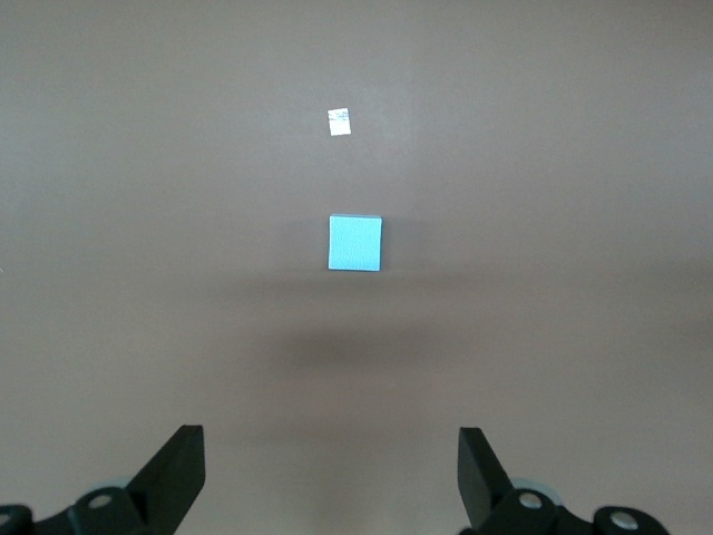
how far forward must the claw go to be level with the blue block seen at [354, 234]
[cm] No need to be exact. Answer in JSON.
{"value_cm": 35}
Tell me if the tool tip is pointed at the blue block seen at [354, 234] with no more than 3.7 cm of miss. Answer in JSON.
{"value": false}
